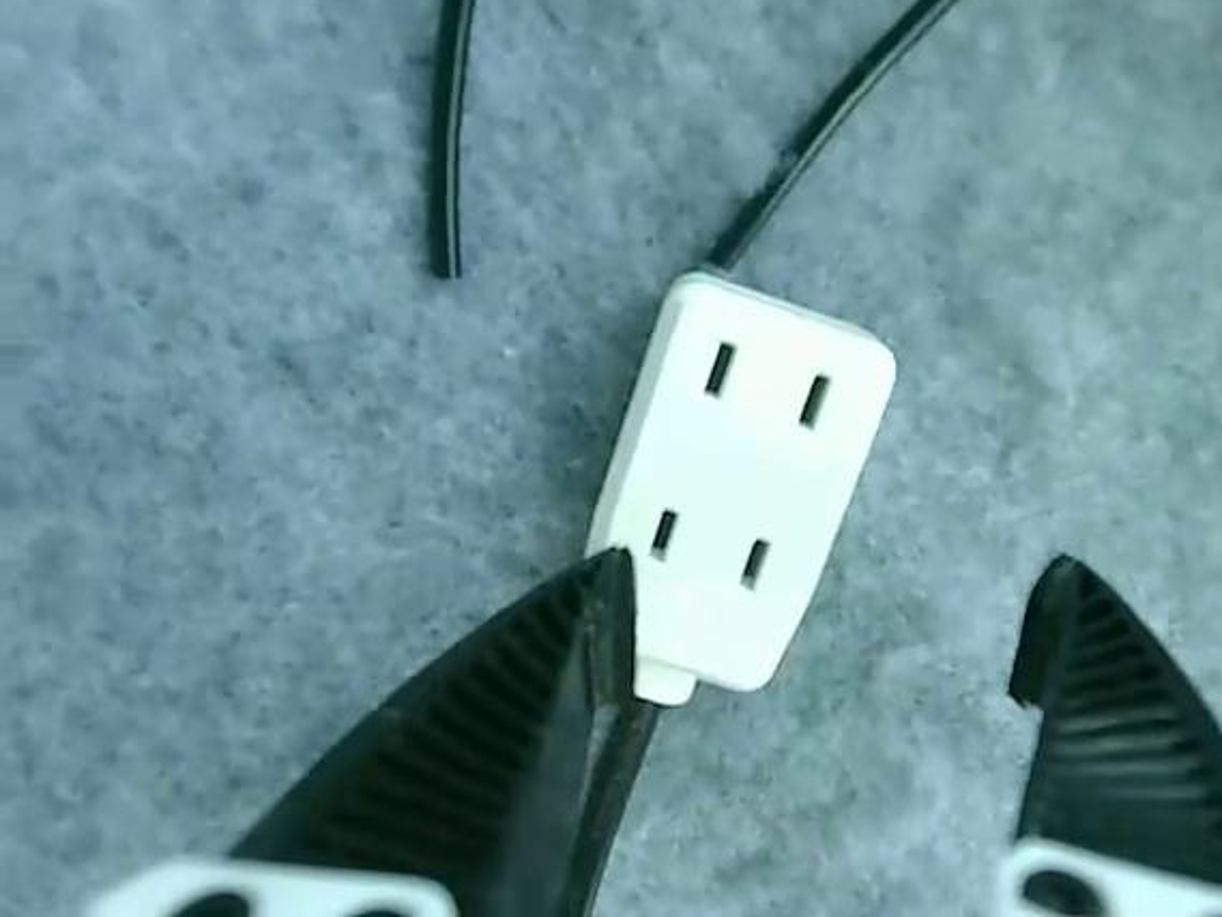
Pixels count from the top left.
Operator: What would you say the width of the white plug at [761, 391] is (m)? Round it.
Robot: 0.03 m
